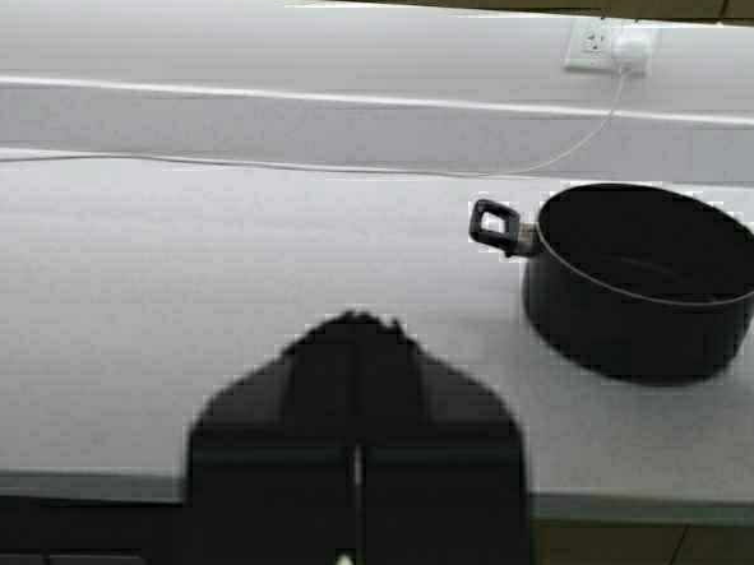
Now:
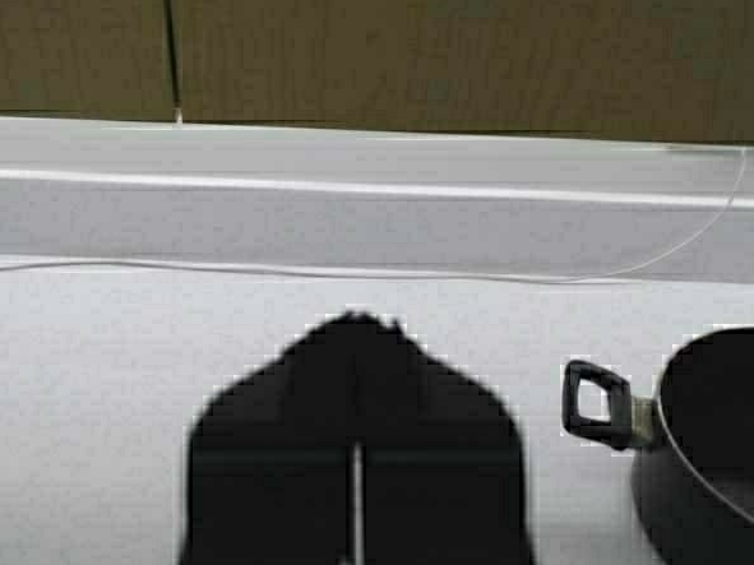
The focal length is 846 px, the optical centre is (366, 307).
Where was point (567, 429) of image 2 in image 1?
[471, 236]
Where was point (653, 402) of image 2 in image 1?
[535, 225]
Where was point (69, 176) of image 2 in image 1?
[100, 84]
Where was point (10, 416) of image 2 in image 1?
[64, 247]
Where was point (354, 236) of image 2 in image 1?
[323, 137]
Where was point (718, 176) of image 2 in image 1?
[603, 93]
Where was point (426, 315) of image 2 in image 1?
[379, 194]
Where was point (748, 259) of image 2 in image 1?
[628, 161]
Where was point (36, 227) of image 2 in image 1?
[71, 127]
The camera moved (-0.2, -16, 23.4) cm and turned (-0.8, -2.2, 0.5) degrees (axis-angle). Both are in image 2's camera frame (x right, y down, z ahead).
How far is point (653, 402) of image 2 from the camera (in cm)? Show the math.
Match in image 1: (535, 225)
Lens distortion: small
With the camera's turn undone = (535, 225) rotated by (0.8, 2.2, -0.5) degrees = (569, 211)
Disparity in y = 211 - 402 = -191 px
Pixels from centre = 211 - 307 = -96 px
Depth = (focal length × move down - pixels from centre × move ahead) / disparity = (846 × (-16) - (-96) × 23.4) / (-191) = (-13536 - (-2246.4)) / (-191) = -11289.6 / (-191) = 59.1 cm
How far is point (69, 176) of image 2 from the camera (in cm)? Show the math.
Match in image 1: (100, 84)
Lens distortion: small
With the camera's turn undone = (100, 84) rotated by (0.8, 2.2, -0.5) degrees = (132, 76)
Disparity in y = 76 - 176 = -100 px
Pixels from centre = 76 - 307 = -231 px
Depth = (focal length × move down - pixels from centre × move ahead) / disparity = (846 × (-16) - (-231) × 23.4) / (-100) = (-13536 - (-5405.4)) / (-100) = -8130.6 / (-100) = 81.3 cm
